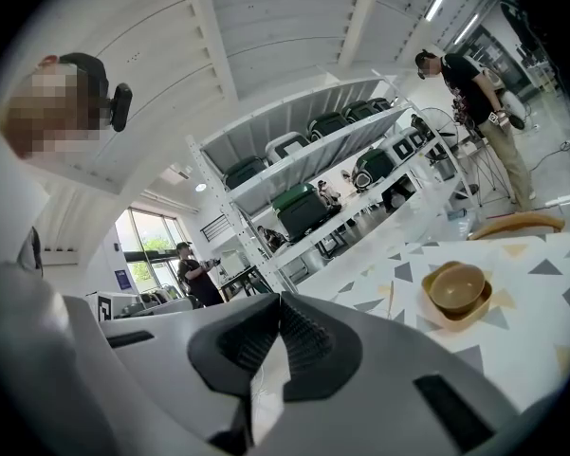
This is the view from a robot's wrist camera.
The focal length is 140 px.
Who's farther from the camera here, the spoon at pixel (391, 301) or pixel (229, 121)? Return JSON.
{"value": "pixel (229, 121)"}

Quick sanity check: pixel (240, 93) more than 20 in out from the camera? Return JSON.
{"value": true}

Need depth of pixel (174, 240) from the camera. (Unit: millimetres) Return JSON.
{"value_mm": 5168}

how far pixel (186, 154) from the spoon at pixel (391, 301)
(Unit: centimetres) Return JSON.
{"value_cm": 232.2}

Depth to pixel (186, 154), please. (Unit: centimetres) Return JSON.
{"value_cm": 153.0}

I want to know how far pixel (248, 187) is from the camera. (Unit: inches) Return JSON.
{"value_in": 28.8}

